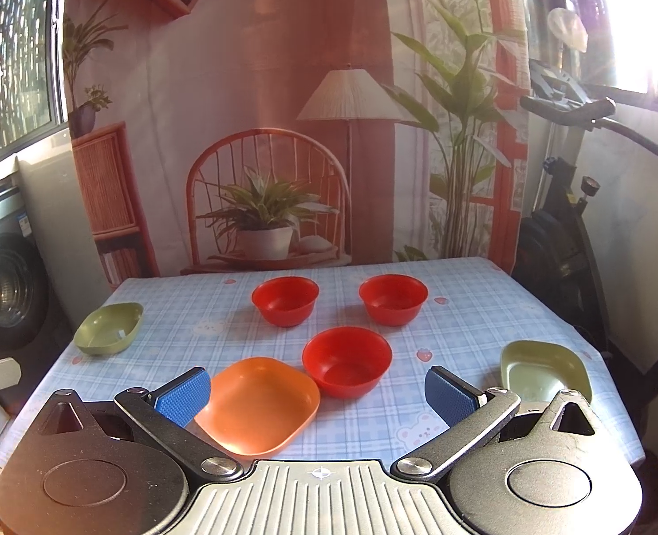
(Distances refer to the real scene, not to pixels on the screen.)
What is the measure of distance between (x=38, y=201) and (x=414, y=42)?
161.0 centimetres

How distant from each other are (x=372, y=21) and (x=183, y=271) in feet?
2.706

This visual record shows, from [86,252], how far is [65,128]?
570 mm

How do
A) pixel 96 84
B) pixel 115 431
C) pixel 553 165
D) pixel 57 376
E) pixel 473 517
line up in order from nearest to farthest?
1. pixel 473 517
2. pixel 115 431
3. pixel 57 376
4. pixel 96 84
5. pixel 553 165

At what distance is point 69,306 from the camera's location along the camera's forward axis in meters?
1.330

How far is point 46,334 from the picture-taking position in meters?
1.146

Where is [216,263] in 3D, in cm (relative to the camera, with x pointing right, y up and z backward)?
(-30.9, 1.2, -87.8)

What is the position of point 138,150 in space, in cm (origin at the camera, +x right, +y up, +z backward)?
(-48.0, 30.9, -71.2)

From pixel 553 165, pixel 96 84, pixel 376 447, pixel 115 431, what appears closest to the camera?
pixel 115 431

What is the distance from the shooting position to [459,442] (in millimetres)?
62

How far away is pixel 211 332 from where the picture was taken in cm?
56.3

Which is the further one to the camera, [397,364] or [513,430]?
[397,364]

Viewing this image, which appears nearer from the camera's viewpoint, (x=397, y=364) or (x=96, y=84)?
(x=397, y=364)

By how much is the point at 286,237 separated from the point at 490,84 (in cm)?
67.4

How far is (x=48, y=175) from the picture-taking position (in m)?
1.034

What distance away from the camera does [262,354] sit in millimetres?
508

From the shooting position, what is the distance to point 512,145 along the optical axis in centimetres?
75.7

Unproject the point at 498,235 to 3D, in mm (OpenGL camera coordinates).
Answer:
(487, 98, -864)

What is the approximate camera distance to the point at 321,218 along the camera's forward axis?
840 millimetres

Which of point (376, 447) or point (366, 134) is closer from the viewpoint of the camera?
point (376, 447)

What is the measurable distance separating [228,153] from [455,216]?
0.603 m

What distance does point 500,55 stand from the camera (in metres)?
0.643

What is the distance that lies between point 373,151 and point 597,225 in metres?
0.677
